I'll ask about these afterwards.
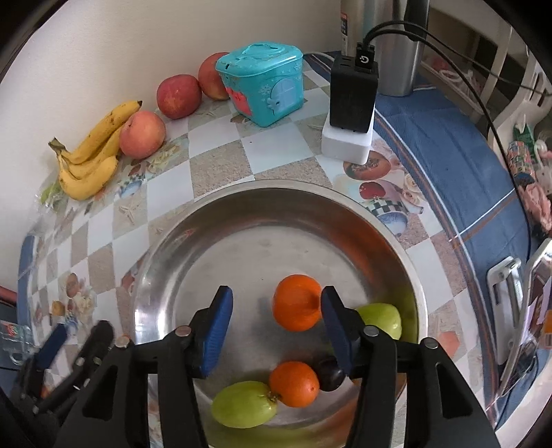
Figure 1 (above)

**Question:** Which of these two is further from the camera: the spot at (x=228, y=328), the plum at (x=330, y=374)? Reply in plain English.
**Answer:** Probably the spot at (x=228, y=328).

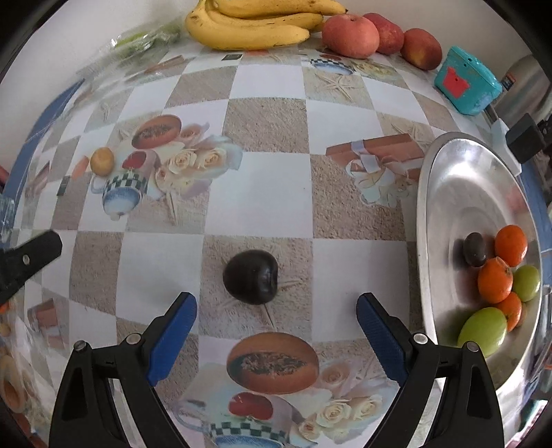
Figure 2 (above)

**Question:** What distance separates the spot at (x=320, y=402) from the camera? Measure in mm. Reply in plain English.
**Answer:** Approximately 98 millimeters.

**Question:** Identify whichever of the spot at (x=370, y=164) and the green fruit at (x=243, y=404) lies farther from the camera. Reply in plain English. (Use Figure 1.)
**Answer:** I think the spot at (x=370, y=164).

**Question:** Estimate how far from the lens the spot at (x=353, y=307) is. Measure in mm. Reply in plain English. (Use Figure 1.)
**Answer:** About 153 millimeters from the camera.

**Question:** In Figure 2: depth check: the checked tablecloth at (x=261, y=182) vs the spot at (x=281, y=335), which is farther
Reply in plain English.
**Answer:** The checked tablecloth at (x=261, y=182) is farther.

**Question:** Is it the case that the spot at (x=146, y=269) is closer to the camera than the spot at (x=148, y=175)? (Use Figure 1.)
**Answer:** yes

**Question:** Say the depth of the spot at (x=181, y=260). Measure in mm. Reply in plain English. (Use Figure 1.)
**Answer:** Looks like 178 millimeters.

